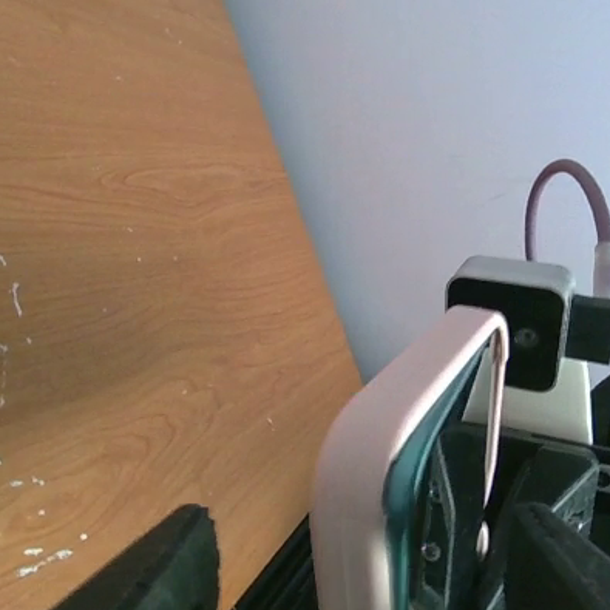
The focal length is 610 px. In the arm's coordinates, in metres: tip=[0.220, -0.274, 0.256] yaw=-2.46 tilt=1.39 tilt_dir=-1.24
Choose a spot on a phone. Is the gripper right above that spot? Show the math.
Phone: pixel (369, 507)
Going straight down, the gripper lands at: (361, 541)
Gap right in the picture ≈ -0.013 m
Gap up in the picture ≈ -0.002 m
Picture right, in the arm's axes = (cos(yaw), sin(yaw)) = (cos(-2.46), sin(-2.46)) = (-0.777, -0.630)
Picture up, in the arm's axes = (-sin(yaw), cos(yaw)) = (0.630, -0.777)
Move = gap right · picture right + gap up · picture up = -0.013 · (-0.777, -0.630) + (-0.002) · (0.630, -0.777) = (0.009, 0.010) m
Target = tip + move = (0.220, -0.274) + (0.009, 0.010) = (0.229, -0.264) m
Distance to move = √(0.009² + 0.010²) = 0.013 m
Lined up (within 0.02 m)? 0.013 < 0.02, so yes
